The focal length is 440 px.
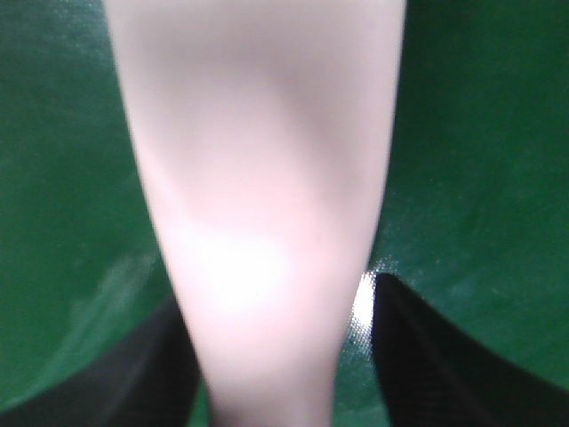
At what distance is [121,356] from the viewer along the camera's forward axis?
83mm

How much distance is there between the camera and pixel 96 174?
12.9 cm

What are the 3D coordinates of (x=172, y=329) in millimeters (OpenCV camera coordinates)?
(-24, 28, 94)

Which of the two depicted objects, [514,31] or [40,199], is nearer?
[514,31]

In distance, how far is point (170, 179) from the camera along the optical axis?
8.1cm

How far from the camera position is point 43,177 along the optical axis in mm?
129

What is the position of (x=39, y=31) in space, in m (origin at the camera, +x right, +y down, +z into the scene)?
(-0.062, -0.042, 0.112)

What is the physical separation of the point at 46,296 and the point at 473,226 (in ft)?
0.46

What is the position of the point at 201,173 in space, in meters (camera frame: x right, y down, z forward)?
(-0.015, -0.004, 0.078)

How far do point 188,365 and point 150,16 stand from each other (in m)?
0.08

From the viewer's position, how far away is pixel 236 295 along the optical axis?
86 mm

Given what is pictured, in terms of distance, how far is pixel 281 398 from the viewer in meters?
0.09

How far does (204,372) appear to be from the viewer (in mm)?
99

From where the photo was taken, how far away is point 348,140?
83 millimetres

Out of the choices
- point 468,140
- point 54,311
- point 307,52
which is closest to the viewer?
point 307,52

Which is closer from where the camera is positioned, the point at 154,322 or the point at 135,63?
the point at 135,63

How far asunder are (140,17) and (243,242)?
1.64 inches

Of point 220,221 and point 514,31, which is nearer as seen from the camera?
point 220,221

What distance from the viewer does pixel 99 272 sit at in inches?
5.65

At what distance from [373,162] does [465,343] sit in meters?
0.04

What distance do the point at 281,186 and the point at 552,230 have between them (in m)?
0.10

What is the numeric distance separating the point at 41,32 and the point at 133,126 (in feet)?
0.18

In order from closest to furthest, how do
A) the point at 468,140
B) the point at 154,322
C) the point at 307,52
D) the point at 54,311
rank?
1. the point at 307,52
2. the point at 154,322
3. the point at 468,140
4. the point at 54,311
